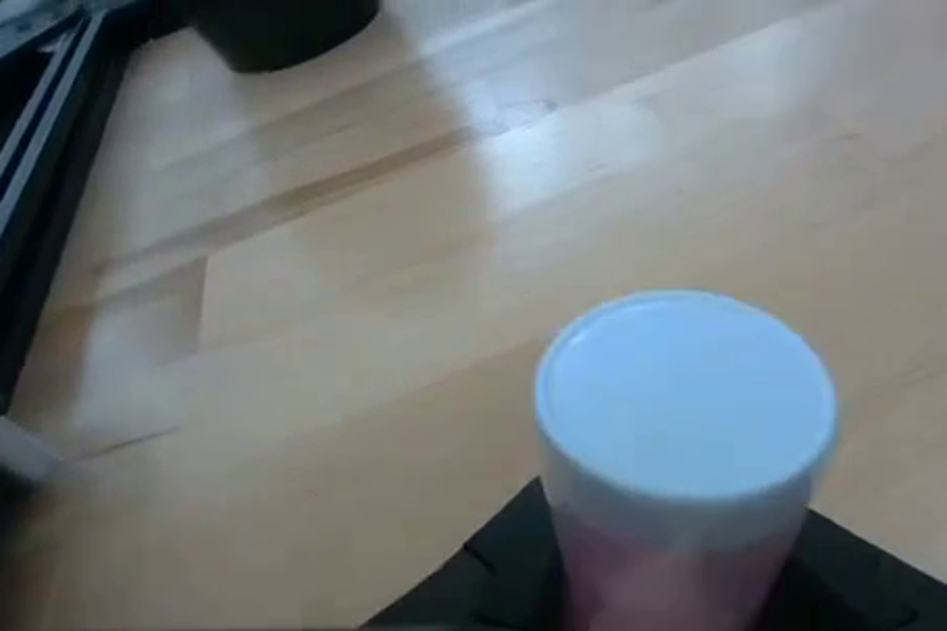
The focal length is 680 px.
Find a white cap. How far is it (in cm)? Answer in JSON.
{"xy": [685, 394], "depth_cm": 6.3}
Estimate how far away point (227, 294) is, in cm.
20.2
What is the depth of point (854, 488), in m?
0.119
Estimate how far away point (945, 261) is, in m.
0.146
